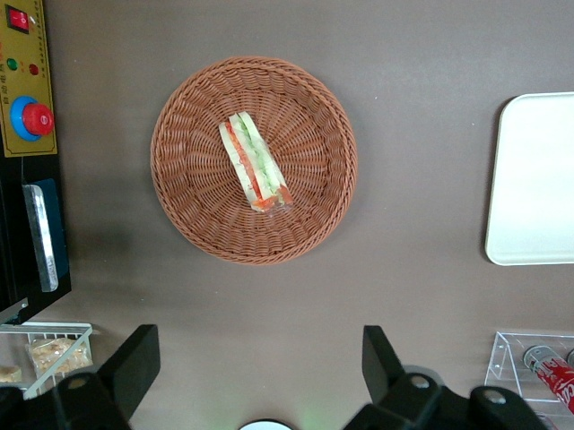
farther item, the spot at pixel (395, 414) vs the spot at pixel (232, 185): spot at pixel (232, 185)
the spot at pixel (399, 380) z-depth (cm): 10.6
camera-to-spot at pixel (454, 23) distance (cm): 48.0
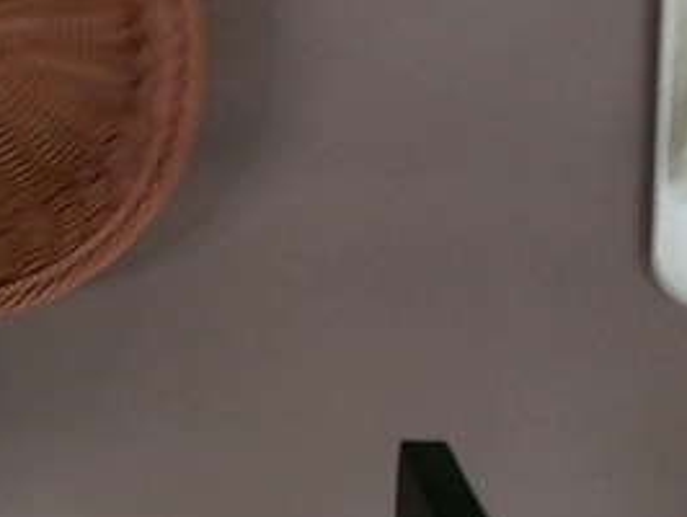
the spot at pixel (303, 184) z-depth (cm): 54.0
camera-to-spot at pixel (339, 311) distance (cm): 57.4
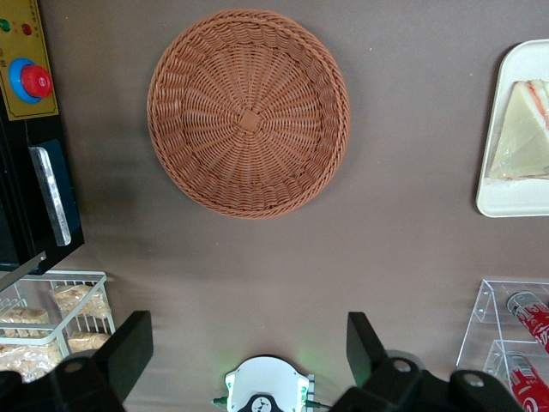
the spot at pixel (369, 351) z-depth (cm): 11.5
camera-to-spot at pixel (33, 250) distance (cm): 48.3
